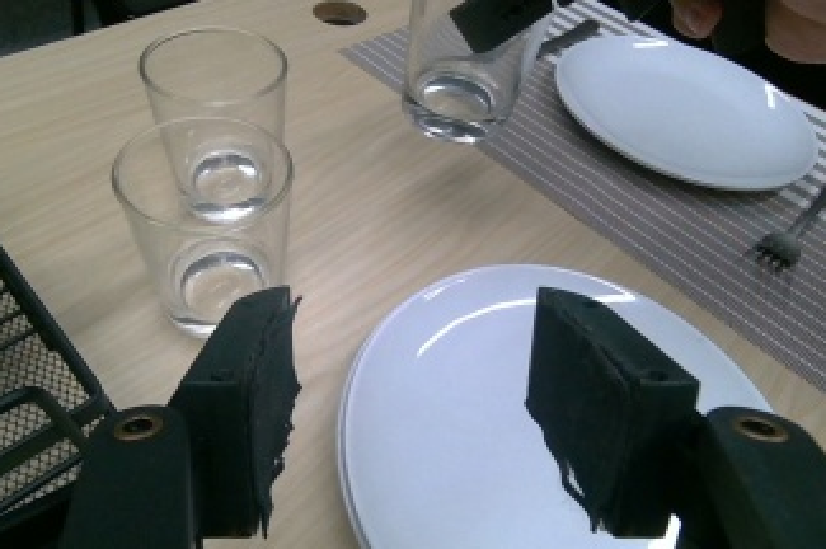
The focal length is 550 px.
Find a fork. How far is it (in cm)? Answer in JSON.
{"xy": [778, 247], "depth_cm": 36.0}
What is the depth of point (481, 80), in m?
0.274
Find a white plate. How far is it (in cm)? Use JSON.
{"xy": [679, 108], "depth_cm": 44.7}
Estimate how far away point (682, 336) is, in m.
0.283
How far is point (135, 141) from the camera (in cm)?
23.6
